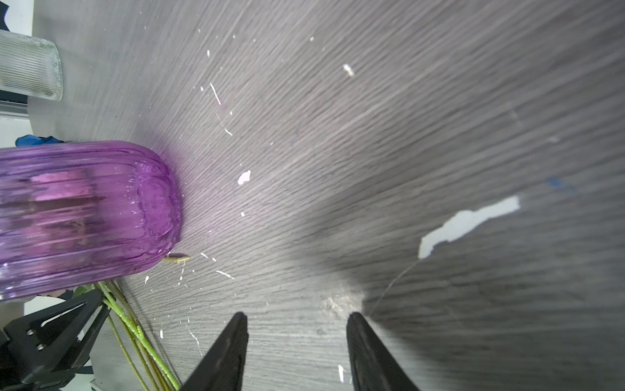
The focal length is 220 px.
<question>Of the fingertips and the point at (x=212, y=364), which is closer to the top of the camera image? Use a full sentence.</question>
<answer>The fingertips are nearer the top of the camera image than the point at (x=212, y=364).</answer>
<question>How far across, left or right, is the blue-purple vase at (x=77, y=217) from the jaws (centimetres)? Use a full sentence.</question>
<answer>The sideways correction needed to align the end effector with the blue-purple vase at (x=77, y=217) is 14.9 cm left.</answer>
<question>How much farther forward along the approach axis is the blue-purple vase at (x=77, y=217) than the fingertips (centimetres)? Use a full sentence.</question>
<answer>The axial distance from the jaws to the blue-purple vase at (x=77, y=217) is 6.7 cm.</answer>
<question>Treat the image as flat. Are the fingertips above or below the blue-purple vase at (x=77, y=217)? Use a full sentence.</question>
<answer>The fingertips appear below the blue-purple vase at (x=77, y=217) in the image.</answer>
